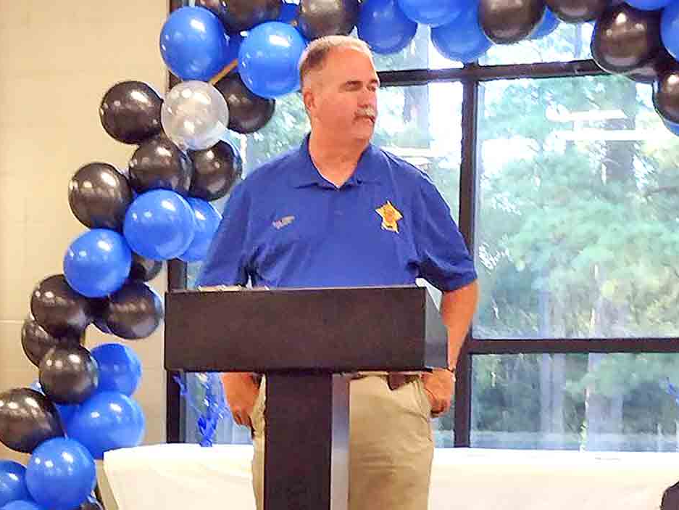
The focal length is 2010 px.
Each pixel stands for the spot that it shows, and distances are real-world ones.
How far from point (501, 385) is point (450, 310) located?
144 inches

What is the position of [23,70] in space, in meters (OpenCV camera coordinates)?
(-1.24, -0.72, 7.86)

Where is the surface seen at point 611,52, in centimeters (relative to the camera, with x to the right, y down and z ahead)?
(72, -54, 532)

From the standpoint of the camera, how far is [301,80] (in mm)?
3374

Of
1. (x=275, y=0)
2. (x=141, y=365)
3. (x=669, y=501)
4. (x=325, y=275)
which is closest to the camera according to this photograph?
(x=325, y=275)

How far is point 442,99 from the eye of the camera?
7377 millimetres

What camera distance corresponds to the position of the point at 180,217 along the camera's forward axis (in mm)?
5989

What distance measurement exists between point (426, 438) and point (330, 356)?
1.35 m

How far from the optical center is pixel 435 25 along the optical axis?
572 cm

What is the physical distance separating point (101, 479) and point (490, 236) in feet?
5.72

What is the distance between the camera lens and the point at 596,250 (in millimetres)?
6968

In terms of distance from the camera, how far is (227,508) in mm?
5777

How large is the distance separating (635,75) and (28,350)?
2128 millimetres

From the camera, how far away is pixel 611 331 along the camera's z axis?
6.89 meters

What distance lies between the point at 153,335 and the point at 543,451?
2.03 metres

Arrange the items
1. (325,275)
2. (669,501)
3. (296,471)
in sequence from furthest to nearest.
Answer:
(669,501), (325,275), (296,471)

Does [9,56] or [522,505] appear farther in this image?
[9,56]

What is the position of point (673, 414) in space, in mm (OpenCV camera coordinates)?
(1133, 541, 6815)

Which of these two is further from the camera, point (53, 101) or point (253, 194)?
point (53, 101)

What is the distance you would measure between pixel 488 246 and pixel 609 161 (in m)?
0.54

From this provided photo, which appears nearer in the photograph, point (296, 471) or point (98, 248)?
point (296, 471)

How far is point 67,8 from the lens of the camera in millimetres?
7829

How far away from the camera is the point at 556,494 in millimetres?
5383
